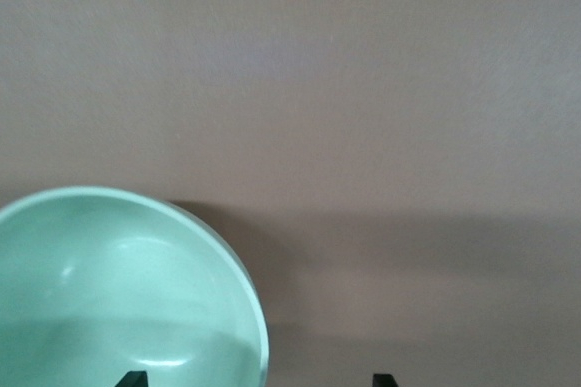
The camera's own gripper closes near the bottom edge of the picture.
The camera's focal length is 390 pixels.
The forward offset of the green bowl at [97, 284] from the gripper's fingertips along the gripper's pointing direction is 5.4 cm.
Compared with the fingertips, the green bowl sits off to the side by 9.5 cm to the left.
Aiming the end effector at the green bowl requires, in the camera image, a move up.
